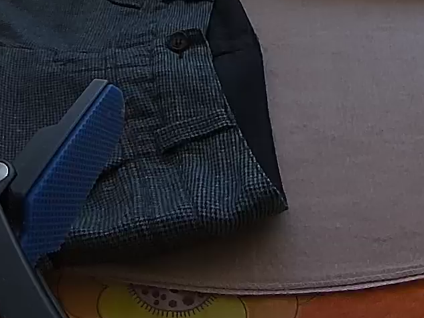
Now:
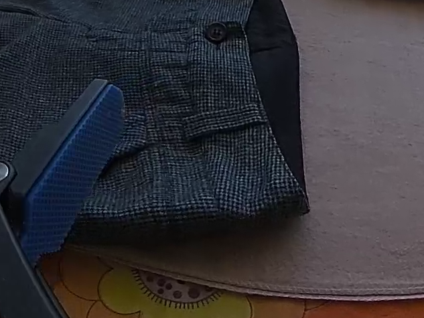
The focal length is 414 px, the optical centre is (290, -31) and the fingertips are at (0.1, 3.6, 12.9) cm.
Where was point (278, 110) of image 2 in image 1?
[247, 112]
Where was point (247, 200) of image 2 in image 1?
[224, 205]
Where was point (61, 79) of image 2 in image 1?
[35, 107]
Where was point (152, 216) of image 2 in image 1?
[136, 231]
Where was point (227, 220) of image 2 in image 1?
[207, 227]
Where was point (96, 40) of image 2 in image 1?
[64, 63]
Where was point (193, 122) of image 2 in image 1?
[165, 134]
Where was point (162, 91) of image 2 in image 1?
[132, 106]
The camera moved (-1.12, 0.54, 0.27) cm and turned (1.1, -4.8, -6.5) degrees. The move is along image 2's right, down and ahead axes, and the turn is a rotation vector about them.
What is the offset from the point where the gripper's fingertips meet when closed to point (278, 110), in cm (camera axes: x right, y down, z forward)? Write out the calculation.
Match in image 1: (247, 112)
Lens distortion: too large to triangulate
Depth by eye ≈ 28.4 cm
Right of the camera ≈ -0.9 cm
Down from the camera ≈ 10.1 cm
From the fingertips = (right, down, depth) - fingertips = (-0.9, 10.1, 28.4) - (0.1, 3.6, 12.9) = (-1.0, 6.5, 15.5) cm
If I closed now, would that point be between the fingertips? no
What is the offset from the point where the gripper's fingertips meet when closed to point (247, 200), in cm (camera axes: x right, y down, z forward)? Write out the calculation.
Match in image 1: (224, 205)
Lens distortion: too large to triangulate
Depth by eye ≈ 19.6 cm
Right of the camera ≈ -2.3 cm
Down from the camera ≈ 12.4 cm
From the fingertips = (right, down, depth) - fingertips = (-2.3, 12.4, 19.6) - (0.1, 3.6, 12.9) = (-2.4, 8.8, 6.7) cm
If I closed now, would that point be between the fingertips? no
